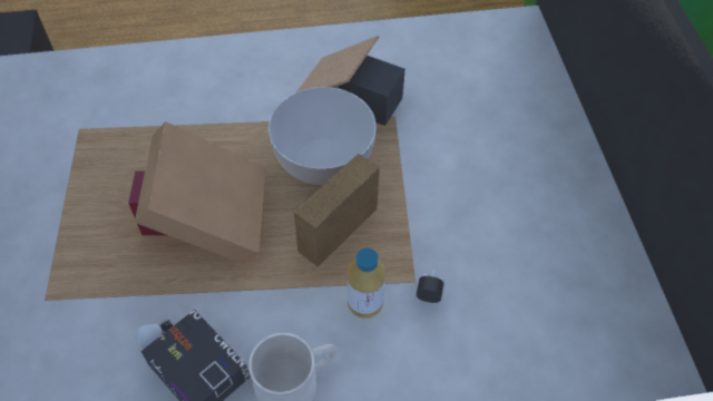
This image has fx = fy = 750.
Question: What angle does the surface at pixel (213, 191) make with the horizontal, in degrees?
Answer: 39

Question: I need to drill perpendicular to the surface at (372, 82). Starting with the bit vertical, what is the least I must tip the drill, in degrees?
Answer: 0

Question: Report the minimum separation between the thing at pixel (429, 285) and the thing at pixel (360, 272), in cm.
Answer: 5

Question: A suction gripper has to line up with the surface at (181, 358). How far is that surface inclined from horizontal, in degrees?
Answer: 0

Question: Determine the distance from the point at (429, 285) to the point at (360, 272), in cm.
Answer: 13

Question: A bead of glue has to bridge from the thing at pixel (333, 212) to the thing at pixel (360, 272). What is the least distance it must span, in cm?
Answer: 7

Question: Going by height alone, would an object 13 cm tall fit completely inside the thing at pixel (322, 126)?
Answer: No.

